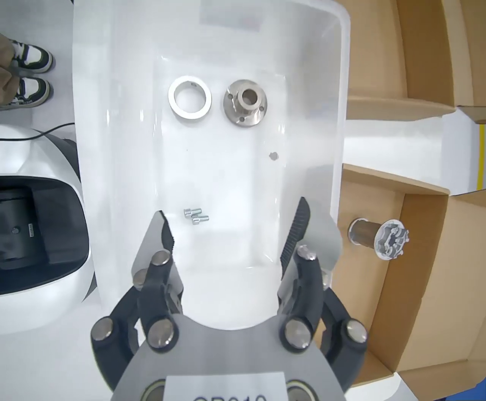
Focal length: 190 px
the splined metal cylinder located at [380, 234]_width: 0.045 m.
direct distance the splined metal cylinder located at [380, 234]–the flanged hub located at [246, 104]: 0.247 m.
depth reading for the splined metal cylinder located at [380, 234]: 0.247 m.
